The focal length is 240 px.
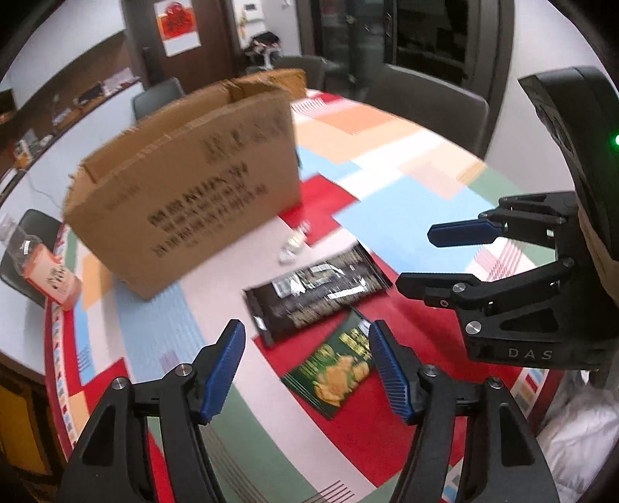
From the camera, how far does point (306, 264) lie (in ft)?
0.81

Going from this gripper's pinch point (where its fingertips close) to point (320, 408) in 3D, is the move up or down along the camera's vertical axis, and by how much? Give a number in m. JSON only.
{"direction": "down", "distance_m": 0.080}

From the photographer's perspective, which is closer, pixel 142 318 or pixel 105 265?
pixel 105 265

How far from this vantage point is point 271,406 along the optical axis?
17.0 centimetres

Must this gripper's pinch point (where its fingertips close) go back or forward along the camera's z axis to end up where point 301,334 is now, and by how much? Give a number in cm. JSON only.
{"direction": "forward", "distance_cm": 7.4}

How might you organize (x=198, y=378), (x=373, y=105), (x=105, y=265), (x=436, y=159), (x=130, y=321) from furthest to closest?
(x=373, y=105)
(x=436, y=159)
(x=130, y=321)
(x=105, y=265)
(x=198, y=378)

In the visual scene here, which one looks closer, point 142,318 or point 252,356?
point 252,356

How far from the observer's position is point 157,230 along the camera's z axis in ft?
0.61

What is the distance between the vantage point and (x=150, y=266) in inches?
8.12

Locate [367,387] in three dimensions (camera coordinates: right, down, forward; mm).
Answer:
(50, 102, 172)

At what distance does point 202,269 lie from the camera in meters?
0.25

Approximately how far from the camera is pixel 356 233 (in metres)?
0.27

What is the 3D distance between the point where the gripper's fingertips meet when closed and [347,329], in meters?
0.07

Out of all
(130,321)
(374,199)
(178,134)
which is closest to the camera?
(178,134)

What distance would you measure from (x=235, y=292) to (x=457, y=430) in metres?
0.25

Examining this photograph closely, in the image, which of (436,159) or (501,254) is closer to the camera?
(501,254)

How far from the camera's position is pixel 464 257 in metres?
0.23

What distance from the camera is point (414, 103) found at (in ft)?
1.63

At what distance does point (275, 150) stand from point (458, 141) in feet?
1.68

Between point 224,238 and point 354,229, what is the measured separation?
0.15m

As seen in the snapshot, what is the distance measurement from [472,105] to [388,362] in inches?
25.51

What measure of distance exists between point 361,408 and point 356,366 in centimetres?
3.8

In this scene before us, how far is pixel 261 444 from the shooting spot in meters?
0.15

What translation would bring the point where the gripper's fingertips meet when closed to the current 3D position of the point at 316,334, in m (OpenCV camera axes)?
(0.009, 0.028, 0.073)

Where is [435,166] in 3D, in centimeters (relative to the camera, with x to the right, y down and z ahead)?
(21.8, -16.3, 33.7)

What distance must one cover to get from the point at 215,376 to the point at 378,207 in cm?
26.9

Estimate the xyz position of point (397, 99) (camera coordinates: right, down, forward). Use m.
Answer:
(0.260, -0.470, 0.526)
